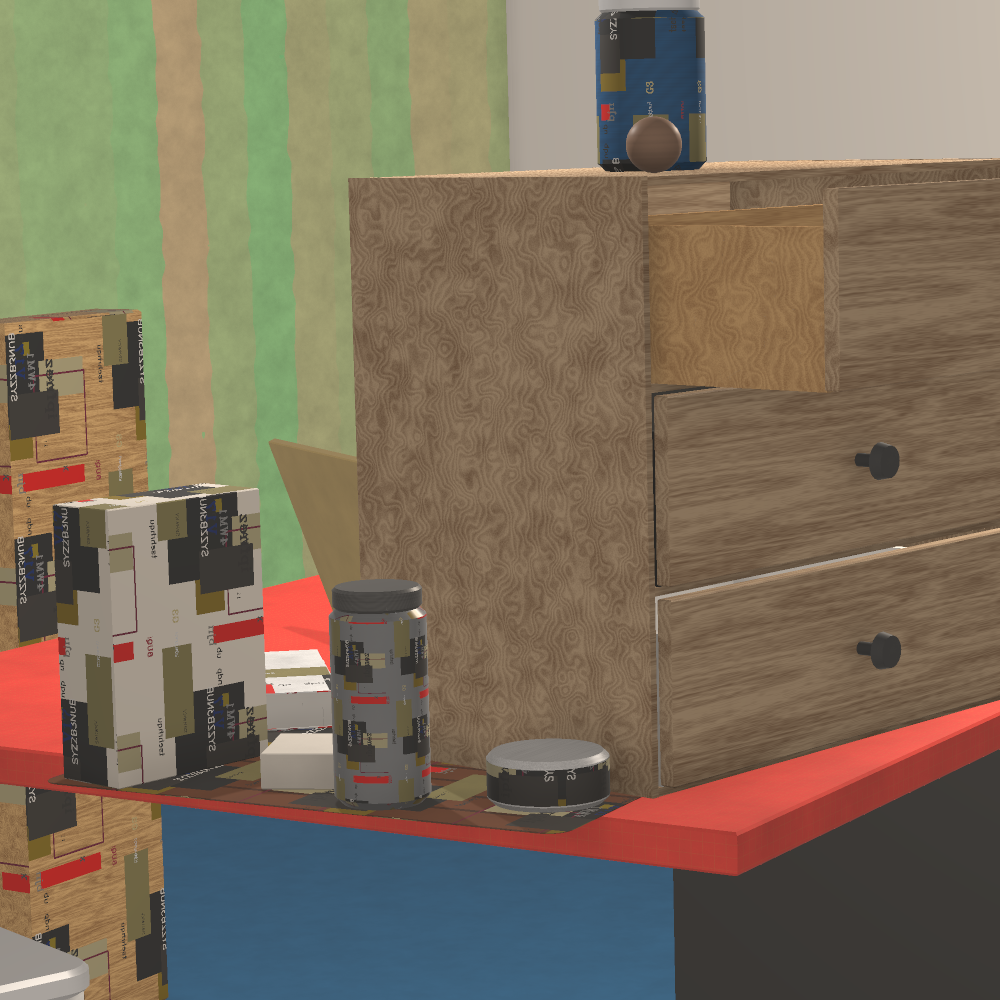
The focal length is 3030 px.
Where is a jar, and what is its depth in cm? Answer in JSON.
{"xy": [650, 76], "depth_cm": 220.3}
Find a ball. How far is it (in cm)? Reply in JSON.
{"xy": [653, 144], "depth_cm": 212.7}
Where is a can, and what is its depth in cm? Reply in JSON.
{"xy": [548, 775], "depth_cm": 204.2}
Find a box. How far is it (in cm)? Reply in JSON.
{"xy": [160, 633], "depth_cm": 217.2}
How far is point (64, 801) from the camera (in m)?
4.431
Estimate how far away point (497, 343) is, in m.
2.135
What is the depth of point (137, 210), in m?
6.017
